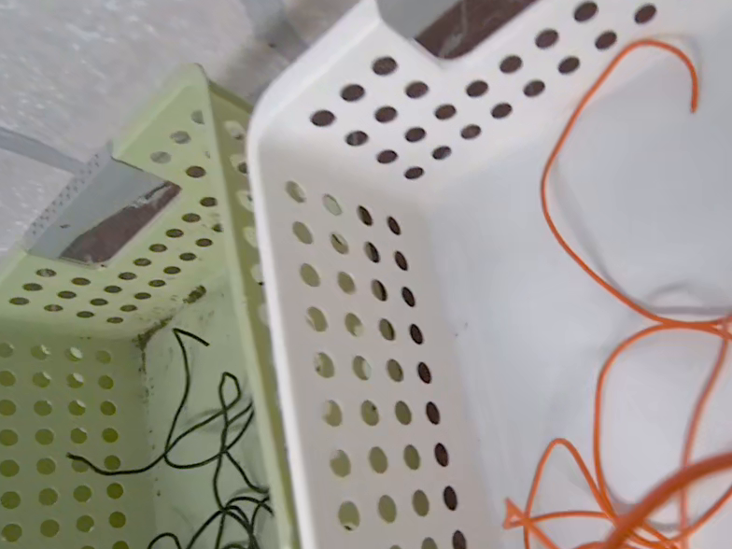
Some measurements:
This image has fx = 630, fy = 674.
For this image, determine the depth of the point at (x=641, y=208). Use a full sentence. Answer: Along the camera's viewing axis, the point at (x=641, y=208) is 20.4cm out.
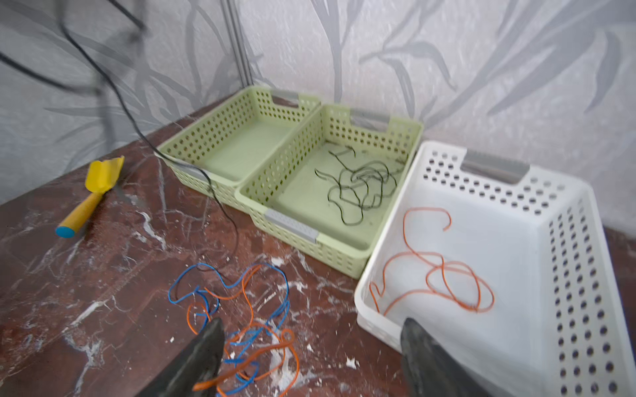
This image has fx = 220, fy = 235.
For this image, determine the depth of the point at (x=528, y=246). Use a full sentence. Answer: Along the camera's viewing axis, the point at (x=528, y=246) is 32.7cm out.
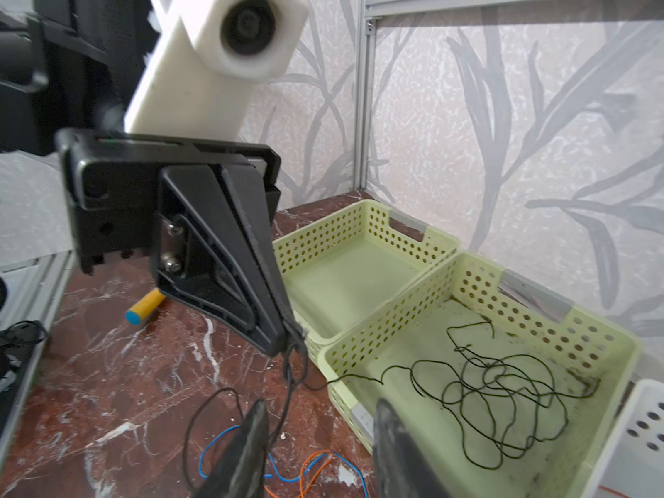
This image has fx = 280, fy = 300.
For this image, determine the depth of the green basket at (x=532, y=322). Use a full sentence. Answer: Along the camera's viewing axis, the green basket at (x=532, y=322) is 39.4cm out.
